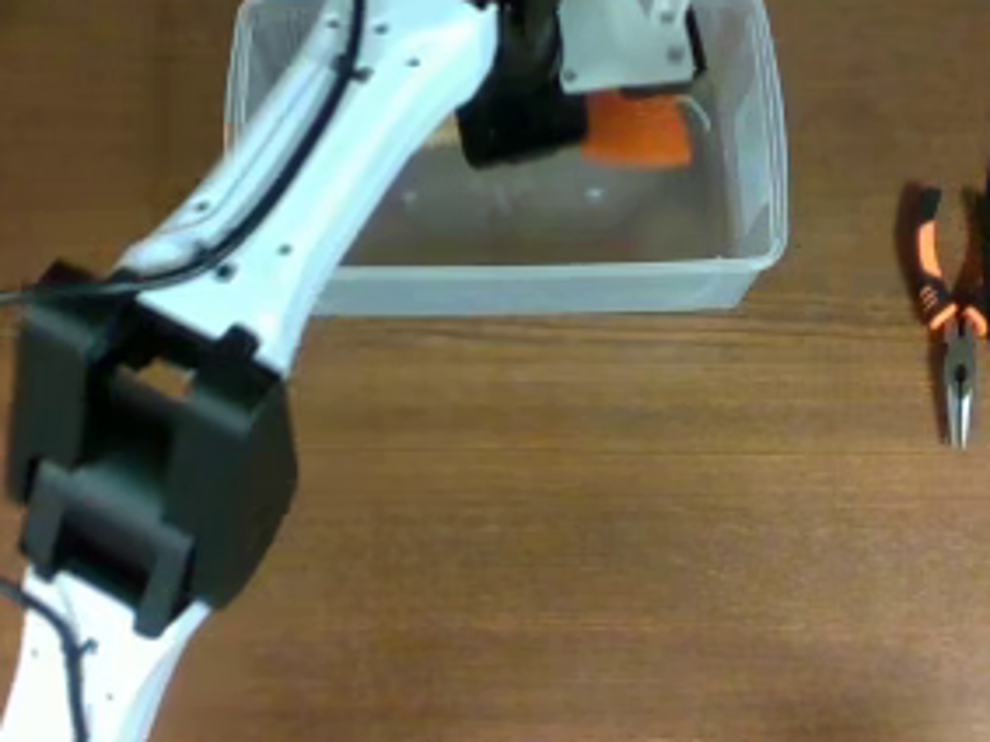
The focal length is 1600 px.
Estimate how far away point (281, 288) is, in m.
0.543
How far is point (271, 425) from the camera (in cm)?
53.2
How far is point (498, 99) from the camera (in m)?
0.782
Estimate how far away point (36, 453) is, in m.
0.573
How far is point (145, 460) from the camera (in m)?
0.568
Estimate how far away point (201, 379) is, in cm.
52.0
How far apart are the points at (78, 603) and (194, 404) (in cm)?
11.9
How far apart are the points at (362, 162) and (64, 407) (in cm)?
13.4
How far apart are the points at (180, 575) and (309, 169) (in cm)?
15.1
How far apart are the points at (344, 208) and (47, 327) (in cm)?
11.2
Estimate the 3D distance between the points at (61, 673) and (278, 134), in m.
0.222
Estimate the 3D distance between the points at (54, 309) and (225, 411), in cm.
6.8
